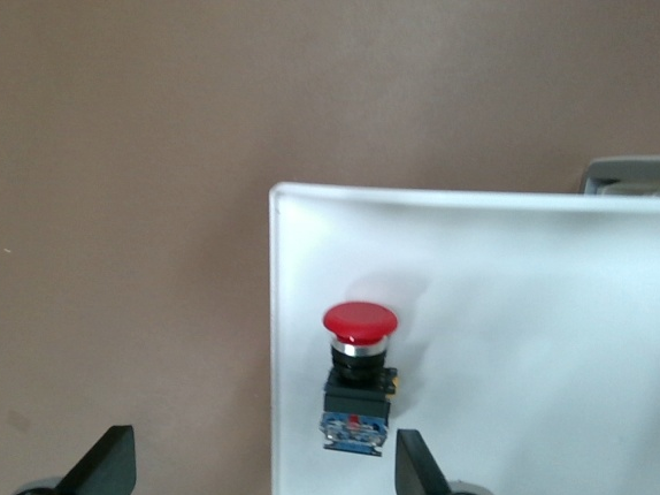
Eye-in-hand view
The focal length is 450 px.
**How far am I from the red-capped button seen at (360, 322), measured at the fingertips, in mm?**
84 mm

